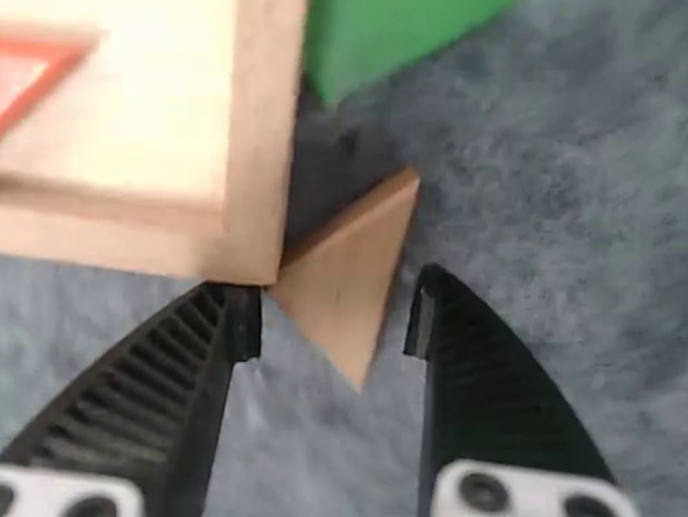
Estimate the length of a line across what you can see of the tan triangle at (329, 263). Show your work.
Actual size ~ 2.0 cm
Edge pixels: (289, 252), (392, 280)
Apparent size = sqrt((392 - 289)**2 + (280 - 252)**2) = 107 px
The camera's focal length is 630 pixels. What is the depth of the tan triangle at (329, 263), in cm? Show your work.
Depth = focal length * actual size / apparent size = 630 * 2.0 / 107 = 11.8 cm
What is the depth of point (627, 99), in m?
0.11
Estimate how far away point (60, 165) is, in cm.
11.6
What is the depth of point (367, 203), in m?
0.12
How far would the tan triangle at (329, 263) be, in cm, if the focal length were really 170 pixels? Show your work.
Depth = focal length * actual size / apparent size = 170 * 2.0 / 107 = 3.2 cm
